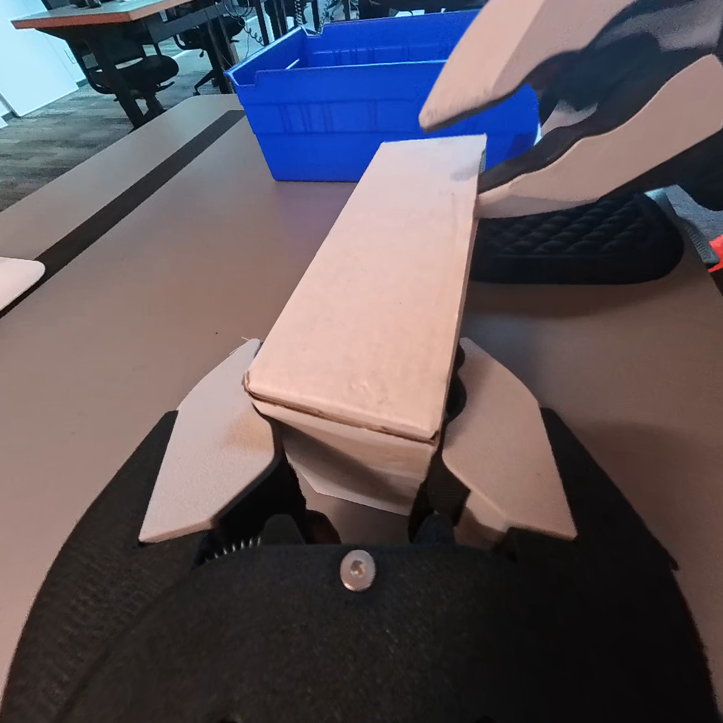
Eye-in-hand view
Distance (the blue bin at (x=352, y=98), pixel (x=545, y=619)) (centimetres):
37
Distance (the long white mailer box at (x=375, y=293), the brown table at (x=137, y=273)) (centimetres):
30
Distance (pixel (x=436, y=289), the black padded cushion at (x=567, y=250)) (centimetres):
20
